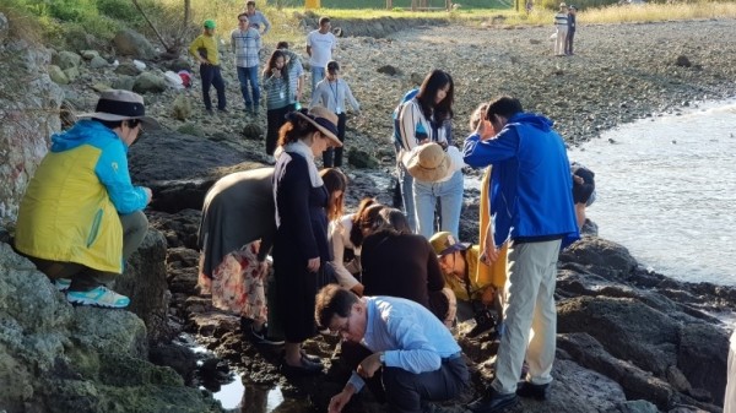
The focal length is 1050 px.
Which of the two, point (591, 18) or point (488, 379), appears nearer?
point (488, 379)

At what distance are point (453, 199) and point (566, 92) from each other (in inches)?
686

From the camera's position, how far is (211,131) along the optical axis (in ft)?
48.4

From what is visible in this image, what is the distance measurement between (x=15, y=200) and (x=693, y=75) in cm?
2524

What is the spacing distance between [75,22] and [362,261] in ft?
50.1

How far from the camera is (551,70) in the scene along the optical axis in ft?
92.7

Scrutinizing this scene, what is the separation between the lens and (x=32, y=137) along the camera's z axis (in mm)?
7641

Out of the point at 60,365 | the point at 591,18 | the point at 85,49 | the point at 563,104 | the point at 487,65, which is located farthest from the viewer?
the point at 591,18

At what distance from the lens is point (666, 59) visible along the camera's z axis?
31.2 metres

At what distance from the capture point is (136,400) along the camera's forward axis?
13.9 feet

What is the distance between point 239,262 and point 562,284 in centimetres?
363

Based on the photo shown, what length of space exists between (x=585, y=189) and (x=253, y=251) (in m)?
2.17

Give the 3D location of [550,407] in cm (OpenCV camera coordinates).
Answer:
(97, 107, 557)

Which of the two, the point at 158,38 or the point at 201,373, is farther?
the point at 158,38

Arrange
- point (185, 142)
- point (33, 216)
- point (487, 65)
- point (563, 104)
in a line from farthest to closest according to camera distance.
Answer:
point (487, 65) → point (563, 104) → point (185, 142) → point (33, 216)

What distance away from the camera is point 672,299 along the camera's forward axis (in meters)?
10.1

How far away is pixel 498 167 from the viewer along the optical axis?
18.4 feet

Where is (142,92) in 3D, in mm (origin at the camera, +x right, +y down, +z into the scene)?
(-3570, -1810, 16656)

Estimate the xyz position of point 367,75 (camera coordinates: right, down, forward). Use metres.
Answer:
(-0.01, -3.15, 25.23)

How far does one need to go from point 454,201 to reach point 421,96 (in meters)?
0.83

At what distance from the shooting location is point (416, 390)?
197 inches

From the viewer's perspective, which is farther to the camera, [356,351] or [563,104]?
[563,104]

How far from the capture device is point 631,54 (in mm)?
32562
